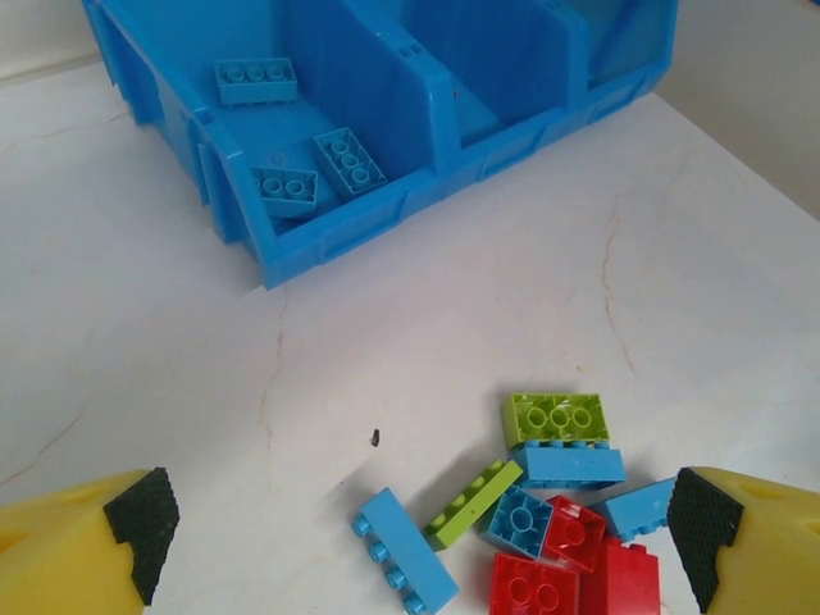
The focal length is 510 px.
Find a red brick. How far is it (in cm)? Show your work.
Pixel: (546, 593)
Edges: (492, 583), (578, 583)
Apparent size = 578 - 492 = 86 px
Actual size: about 4.9 cm
Depth = focal length * actual size / apparent size = 510 * 4.9 / 86 = 29.1 cm
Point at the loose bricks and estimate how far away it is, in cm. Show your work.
Pixel: (564, 463)
Edges: (519, 464), (624, 468)
Apparent size = sqrt((624 - 519)^2 + (468 - 464)^2) = 105 px
Actual size: about 6.6 cm
Depth = focal length * actual size / apparent size = 510 * 6.6 / 105 = 32.1 cm
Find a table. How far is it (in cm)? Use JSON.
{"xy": [154, 358], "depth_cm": 31.4}
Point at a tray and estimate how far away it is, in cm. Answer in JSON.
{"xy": [370, 231], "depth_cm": 36.1}
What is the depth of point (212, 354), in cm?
32.2
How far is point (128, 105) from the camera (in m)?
0.38
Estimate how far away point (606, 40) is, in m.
0.53
